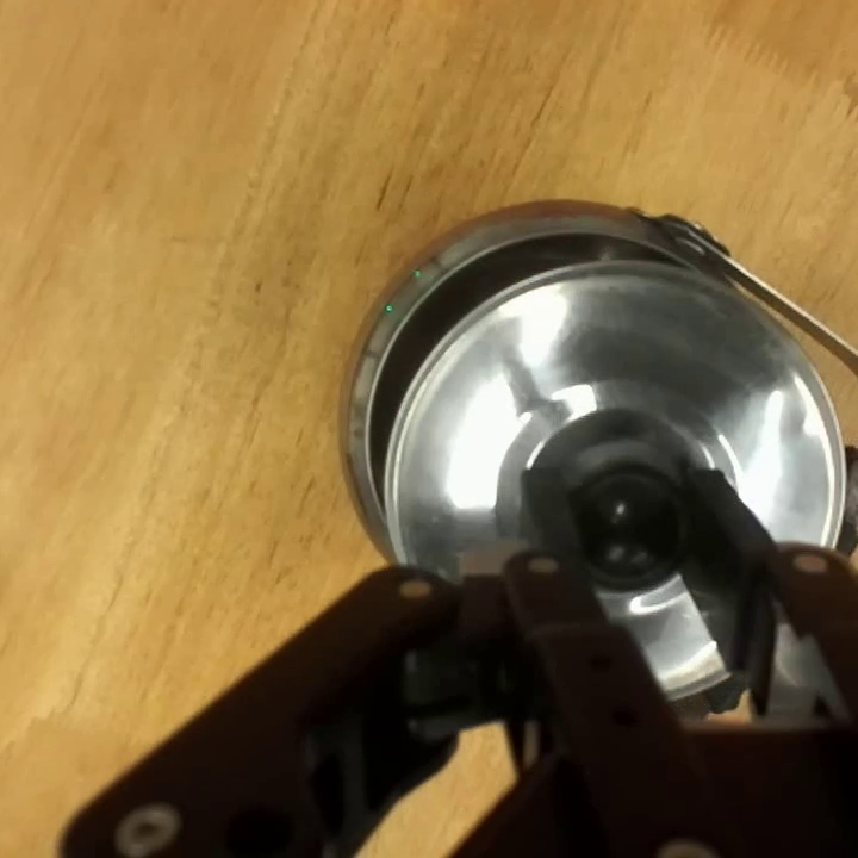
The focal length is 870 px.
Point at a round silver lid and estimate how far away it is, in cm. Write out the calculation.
Position in the image: (627, 337)
Edges: (393, 429), (827, 394)
Size in pixels = √((827 - 393)² + (429 - 394)²) = 435 px
Real size ≈ 8.9 cm
Distance from the camera = focal length · real size / size in pixels = 870 · 8.9 / 435 = 17.8 cm
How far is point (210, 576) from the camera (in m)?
0.278
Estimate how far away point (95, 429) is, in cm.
27.0
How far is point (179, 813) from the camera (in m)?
0.080
